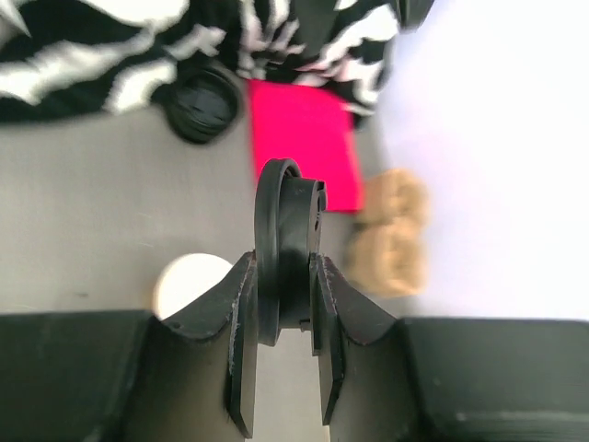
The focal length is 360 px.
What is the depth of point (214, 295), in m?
0.098
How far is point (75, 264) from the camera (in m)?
0.357
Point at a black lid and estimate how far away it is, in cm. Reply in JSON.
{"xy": [203, 105], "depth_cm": 44.7}
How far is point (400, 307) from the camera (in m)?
0.733
